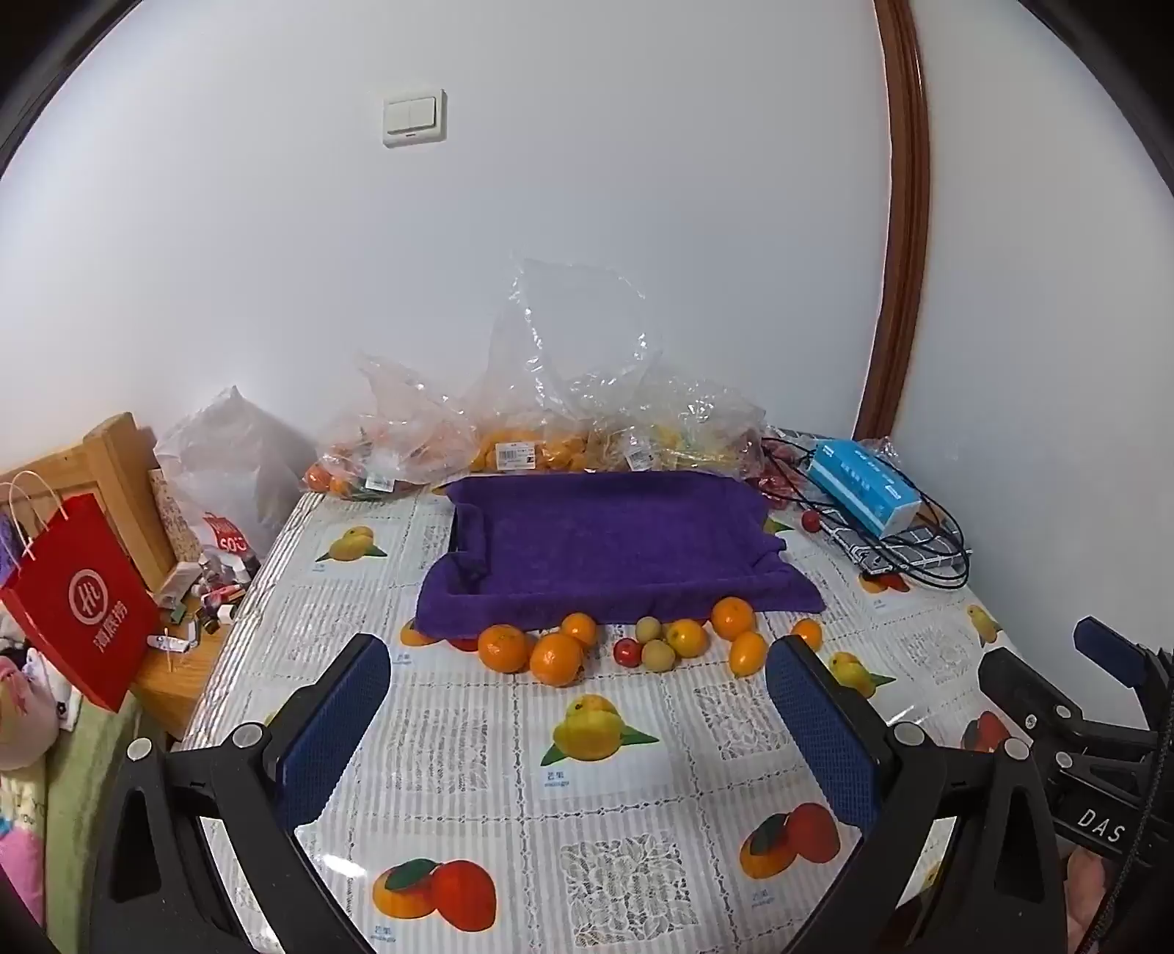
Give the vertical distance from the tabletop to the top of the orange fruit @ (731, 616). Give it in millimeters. 28 millimeters
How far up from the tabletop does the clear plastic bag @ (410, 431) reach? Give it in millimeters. 166 millimeters
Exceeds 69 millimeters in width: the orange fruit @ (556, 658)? no
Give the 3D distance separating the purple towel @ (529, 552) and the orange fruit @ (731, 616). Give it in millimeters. 217 millimeters
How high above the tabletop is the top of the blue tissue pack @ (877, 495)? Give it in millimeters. 78 millimeters
